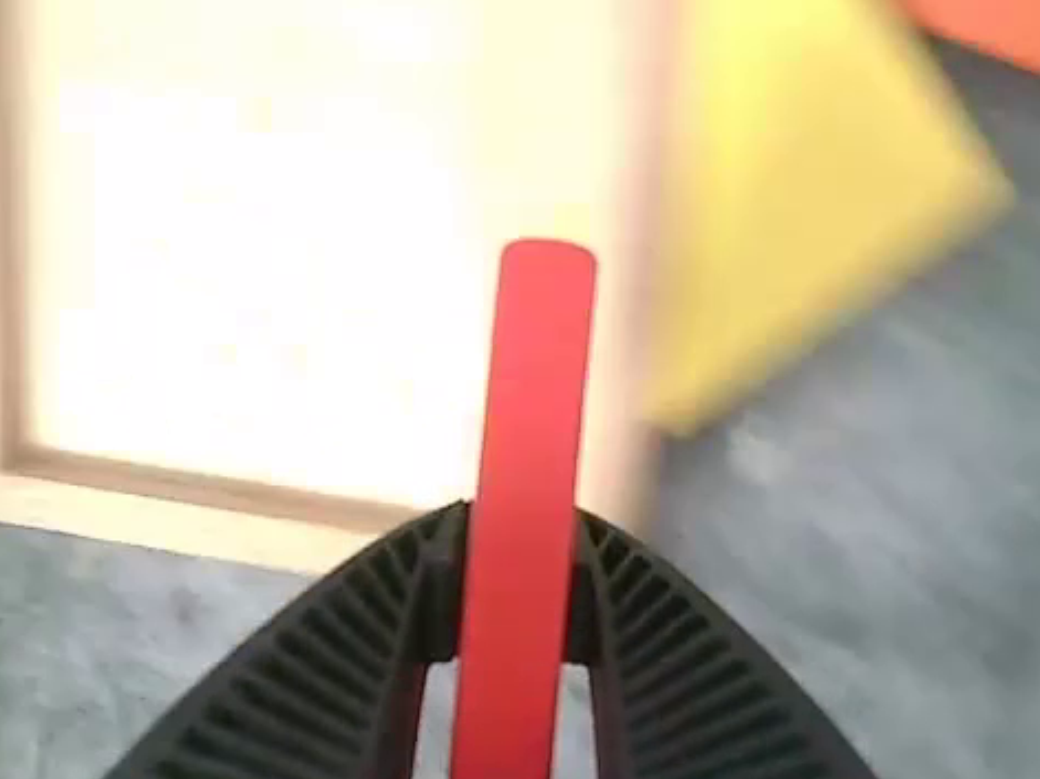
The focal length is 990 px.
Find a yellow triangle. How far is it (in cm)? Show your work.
Pixel: (831, 164)
Endpoints: (673, 136), (992, 162)
Size in pixels = √((992 − 673)² + (162 − 136)²) = 320 px
Actual size ≈ 5.5 cm
Depth = focal length × actual size ÷ size in pixels = 990 × 5.5 ÷ 320 = 17.0 cm
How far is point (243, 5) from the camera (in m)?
0.171
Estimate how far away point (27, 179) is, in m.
0.179
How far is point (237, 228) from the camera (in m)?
0.178
